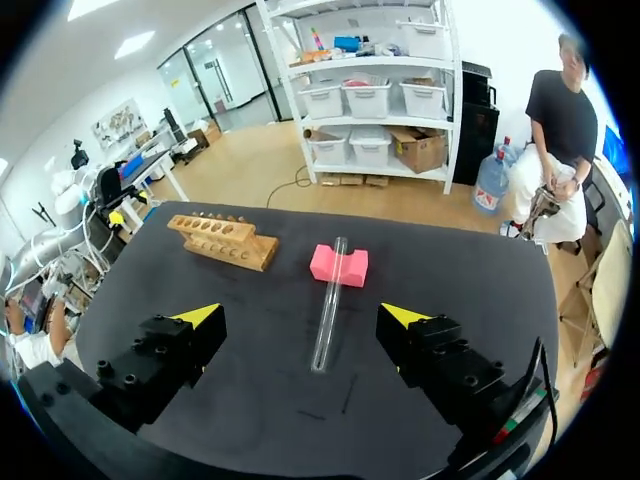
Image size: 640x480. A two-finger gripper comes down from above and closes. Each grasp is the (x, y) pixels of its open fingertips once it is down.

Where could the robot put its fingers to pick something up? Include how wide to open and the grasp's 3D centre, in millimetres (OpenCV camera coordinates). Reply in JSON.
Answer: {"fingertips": [[341, 288], [353, 242]], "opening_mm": 89, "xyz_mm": [64, 49, 326]}

